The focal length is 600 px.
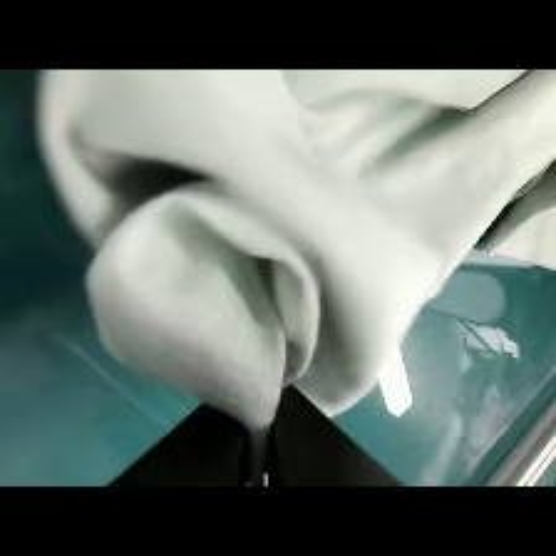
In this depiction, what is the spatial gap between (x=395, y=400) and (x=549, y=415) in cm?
21.5

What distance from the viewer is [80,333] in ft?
0.643

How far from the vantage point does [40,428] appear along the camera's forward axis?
200 millimetres

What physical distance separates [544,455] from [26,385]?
422 mm

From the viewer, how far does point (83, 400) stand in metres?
0.205

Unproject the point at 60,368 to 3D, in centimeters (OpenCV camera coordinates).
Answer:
(-6.5, 2.7, 19.6)

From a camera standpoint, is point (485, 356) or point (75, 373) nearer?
point (75, 373)

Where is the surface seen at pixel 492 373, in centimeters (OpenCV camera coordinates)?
(15.2, 5.6, 38.7)

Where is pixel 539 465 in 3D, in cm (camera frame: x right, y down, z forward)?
(22.1, 14.0, 46.9)

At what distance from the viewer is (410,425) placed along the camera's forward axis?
13.58 inches

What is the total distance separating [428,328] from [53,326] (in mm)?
206

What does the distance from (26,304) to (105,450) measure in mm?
69

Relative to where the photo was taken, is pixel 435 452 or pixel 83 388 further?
pixel 435 452

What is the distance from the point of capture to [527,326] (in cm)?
39.6

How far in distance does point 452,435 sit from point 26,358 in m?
0.285

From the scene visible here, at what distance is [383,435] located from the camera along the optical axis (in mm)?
331

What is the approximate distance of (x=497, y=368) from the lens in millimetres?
388

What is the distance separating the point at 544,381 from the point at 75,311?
1.229 feet

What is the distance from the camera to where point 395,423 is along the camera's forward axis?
13.17 inches

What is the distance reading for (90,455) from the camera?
0.705 ft

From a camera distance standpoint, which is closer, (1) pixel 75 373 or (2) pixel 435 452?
(1) pixel 75 373
